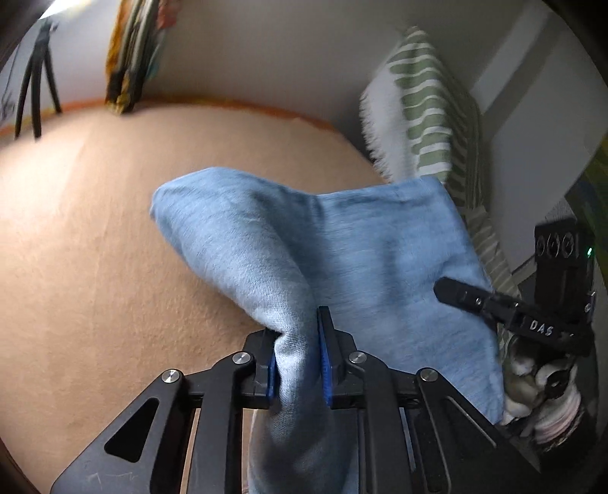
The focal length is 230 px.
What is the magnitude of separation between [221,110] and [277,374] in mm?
464

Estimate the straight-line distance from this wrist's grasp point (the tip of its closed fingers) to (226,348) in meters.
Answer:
0.07

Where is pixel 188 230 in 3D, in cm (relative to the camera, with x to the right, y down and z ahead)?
(-5.9, -1.3, 11.4)

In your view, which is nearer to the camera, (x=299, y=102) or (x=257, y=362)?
(x=257, y=362)

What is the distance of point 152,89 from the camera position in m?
0.29

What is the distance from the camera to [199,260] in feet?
0.36

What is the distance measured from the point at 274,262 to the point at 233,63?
1.481 feet

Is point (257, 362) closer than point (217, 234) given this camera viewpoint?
Yes

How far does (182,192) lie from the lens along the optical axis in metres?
0.12

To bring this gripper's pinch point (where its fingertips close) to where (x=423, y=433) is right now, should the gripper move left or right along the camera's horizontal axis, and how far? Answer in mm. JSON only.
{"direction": "right", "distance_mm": 37}

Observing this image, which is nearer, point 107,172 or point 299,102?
point 107,172

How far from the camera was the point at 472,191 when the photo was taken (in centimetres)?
66.4

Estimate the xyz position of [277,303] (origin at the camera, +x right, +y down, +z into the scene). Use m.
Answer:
(-0.010, 0.020, 0.097)

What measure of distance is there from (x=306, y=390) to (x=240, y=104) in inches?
20.63

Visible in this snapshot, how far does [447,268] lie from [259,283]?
16.1 cm

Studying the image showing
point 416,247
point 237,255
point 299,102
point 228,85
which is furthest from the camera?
point 299,102

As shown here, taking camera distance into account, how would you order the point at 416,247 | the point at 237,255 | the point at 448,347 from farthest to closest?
1. the point at 416,247
2. the point at 448,347
3. the point at 237,255

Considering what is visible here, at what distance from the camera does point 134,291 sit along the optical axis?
5.65 inches

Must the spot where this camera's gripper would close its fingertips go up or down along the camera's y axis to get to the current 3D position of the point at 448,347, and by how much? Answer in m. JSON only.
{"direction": "down", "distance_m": 0.034}

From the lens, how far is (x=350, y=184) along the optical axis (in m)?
0.41

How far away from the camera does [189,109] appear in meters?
0.34

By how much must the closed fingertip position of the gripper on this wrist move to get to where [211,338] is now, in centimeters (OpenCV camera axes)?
(-6.3, 2.5, 2.2)

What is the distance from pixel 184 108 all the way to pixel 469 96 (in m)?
0.92

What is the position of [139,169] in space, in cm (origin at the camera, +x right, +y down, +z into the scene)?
(-18.7, -10.0, 21.2)

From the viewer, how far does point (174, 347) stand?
0.14 metres

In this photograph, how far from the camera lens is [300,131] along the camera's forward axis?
1.508ft

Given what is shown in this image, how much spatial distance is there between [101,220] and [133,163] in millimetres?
95
